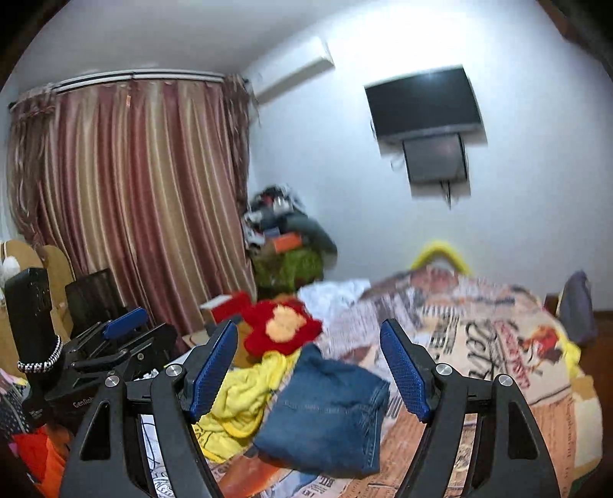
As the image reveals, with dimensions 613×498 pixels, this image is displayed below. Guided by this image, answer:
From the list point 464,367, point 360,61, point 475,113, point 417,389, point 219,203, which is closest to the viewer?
point 417,389

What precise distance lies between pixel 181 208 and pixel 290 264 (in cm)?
99.2

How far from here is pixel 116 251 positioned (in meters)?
1.33

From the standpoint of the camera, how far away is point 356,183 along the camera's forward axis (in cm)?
172.2

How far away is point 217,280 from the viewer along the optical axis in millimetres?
1834

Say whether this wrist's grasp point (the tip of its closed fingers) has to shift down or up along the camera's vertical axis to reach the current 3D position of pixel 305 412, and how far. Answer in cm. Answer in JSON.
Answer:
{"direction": "down", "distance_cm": 26.5}

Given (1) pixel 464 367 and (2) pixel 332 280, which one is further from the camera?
(2) pixel 332 280

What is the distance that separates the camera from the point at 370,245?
1819 millimetres

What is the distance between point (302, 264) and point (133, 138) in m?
1.78

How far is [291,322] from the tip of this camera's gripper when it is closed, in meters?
0.72

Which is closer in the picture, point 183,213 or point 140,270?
point 140,270

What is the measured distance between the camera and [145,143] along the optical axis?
138.0cm

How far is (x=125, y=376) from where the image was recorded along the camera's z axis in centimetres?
10.2

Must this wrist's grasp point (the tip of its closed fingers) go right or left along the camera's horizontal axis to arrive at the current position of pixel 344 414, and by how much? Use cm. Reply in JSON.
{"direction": "right", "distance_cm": 6.5}

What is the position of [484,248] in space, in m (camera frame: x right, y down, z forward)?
(1.173, -0.068, 1.257)

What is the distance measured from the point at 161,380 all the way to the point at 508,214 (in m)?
1.71

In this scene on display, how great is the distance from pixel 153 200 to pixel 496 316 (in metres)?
2.09

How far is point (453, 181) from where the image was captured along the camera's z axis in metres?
1.27

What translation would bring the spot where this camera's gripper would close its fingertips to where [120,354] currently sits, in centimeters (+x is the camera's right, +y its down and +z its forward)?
(-12.8, 2.9, -1.9)

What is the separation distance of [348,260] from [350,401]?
163.9 centimetres

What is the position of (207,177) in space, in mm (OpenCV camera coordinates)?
(-868, -693, 1809)

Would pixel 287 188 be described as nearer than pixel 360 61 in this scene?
No

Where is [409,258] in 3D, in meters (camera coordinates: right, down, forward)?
(0.750, -0.002, 1.639)

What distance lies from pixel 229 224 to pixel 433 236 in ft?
5.31

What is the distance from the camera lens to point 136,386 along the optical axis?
0.210ft

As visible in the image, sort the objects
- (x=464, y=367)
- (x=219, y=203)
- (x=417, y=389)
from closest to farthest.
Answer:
(x=417, y=389), (x=464, y=367), (x=219, y=203)

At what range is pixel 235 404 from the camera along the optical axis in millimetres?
457
